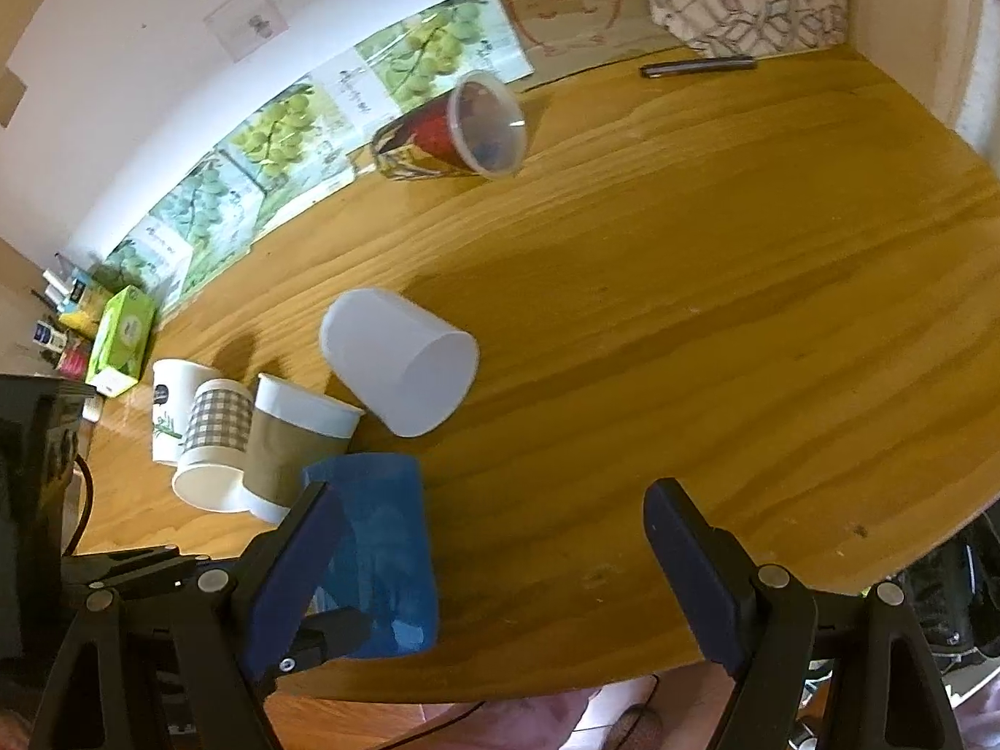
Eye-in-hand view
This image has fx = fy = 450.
if the fingers only open to 9 cm, is the white plastic cup at [408, 363] too wide for them? Write 1 for yes and 0 for no.
Answer:
0
Image-space vertical direction needed to move the white plastic cup at [408, 363] onto the blue cup at [380, 570]: up or down?
Answer:
down
